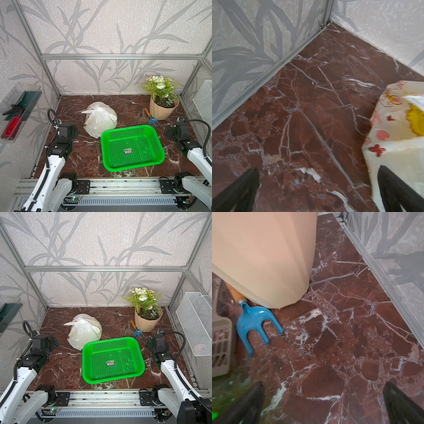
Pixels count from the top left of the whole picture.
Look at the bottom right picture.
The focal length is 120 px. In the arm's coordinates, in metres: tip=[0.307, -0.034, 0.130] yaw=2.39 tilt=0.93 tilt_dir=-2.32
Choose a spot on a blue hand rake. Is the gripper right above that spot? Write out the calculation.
Blue hand rake: pixel (255, 325)
Spot straight below the gripper: (322, 384)
Gap right in the picture ≈ -0.133 m
Gap up in the picture ≈ 0.096 m
Picture right, in the arm's axes = (cos(yaw), sin(yaw)) = (cos(2.39), sin(2.39)) = (-0.731, 0.683)
Picture up, in the arm's axes = (-sin(yaw), cos(yaw)) = (-0.683, -0.731)
Move = gap right * picture right + gap up * picture up = -0.133 * (-0.731, 0.683) + 0.096 * (-0.683, -0.731) = (0.032, -0.161) m
Target = tip + move = (0.307, -0.034) + (0.032, -0.161) = (0.339, -0.195) m
Distance to move = sqrt(0.032^2 + (-0.161)^2) = 0.164 m
Lined up (within 0.02 m)? 0.164 >= 0.02, so no
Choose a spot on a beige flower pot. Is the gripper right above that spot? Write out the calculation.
Beige flower pot: pixel (252, 258)
Spot straight below the gripper: (322, 384)
Gap right in the picture ≈ -0.078 m
Gap up in the picture ≈ 0.114 m
Picture right, in the arm's axes = (cos(yaw), sin(yaw)) = (cos(2.39), sin(2.39)) = (-0.731, 0.683)
Picture up, in the arm's axes = (-sin(yaw), cos(yaw)) = (-0.683, -0.731)
Move = gap right * picture right + gap up * picture up = -0.078 * (-0.731, 0.683) + 0.114 * (-0.683, -0.731) = (-0.021, -0.137) m
Target = tip + move = (0.307, -0.034) + (-0.021, -0.137) = (0.286, -0.171) m
Distance to move = sqrt((-0.021)^2 + (-0.137)^2) = 0.139 m
Lined up (within 0.02 m)? 0.139 >= 0.02, so no
